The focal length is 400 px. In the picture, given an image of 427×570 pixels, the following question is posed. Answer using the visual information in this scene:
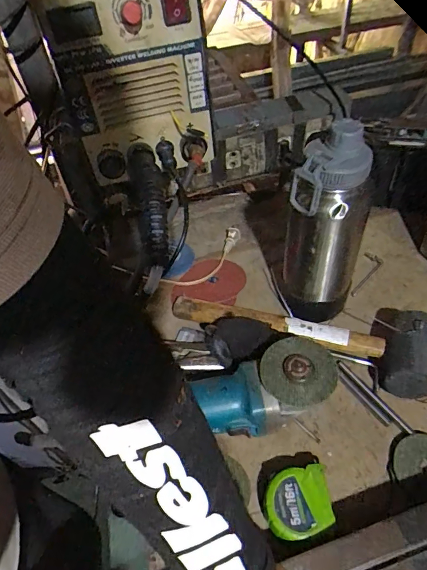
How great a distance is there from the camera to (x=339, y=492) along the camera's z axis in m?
0.415

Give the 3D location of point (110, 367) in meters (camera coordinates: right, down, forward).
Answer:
(-0.057, 0.046, 0.222)

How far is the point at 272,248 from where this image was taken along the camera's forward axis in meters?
0.672

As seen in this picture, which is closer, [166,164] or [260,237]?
[166,164]

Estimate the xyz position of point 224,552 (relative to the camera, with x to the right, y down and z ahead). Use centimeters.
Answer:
(0.7, 17.6, 26.2)

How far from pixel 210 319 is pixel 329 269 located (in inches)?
6.74

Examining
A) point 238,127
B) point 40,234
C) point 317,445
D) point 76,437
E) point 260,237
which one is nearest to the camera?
point 40,234

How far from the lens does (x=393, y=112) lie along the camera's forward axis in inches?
23.92

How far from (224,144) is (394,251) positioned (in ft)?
1.050

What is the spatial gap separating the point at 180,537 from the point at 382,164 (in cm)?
65.2

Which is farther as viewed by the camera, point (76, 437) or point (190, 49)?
point (190, 49)

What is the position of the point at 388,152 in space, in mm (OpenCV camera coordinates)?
(294, -222, 671)

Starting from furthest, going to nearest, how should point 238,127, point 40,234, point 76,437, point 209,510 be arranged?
point 238,127, point 209,510, point 76,437, point 40,234

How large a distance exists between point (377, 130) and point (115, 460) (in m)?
0.629

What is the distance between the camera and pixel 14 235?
0.581ft

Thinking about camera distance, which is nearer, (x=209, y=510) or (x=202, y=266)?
(x=209, y=510)

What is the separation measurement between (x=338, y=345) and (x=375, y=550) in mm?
219

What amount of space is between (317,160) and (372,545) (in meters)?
0.353

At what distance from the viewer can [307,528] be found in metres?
0.366

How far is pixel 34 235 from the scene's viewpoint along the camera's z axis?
0.183 metres

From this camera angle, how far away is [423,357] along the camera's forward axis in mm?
438

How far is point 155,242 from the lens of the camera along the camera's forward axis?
40.6cm

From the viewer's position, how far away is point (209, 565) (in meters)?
0.259
